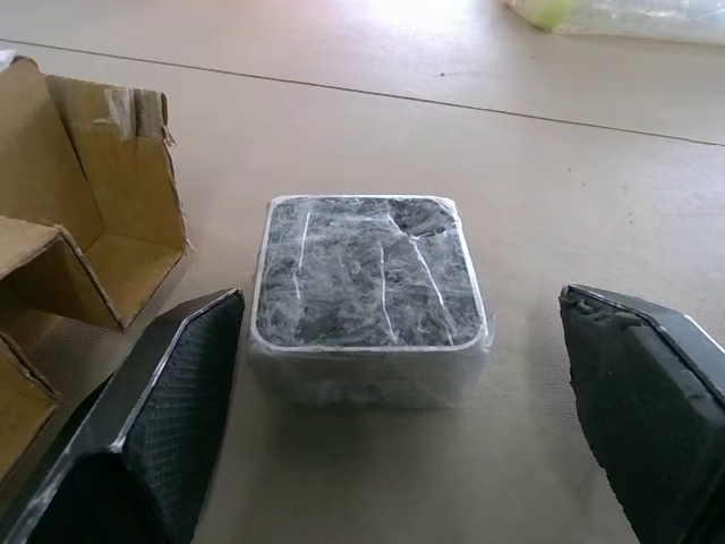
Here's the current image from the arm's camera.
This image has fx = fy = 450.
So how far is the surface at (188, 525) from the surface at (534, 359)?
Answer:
~0.08 metres
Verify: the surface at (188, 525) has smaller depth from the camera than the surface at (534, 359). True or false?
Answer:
True
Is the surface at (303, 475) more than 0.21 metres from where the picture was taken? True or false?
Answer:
False
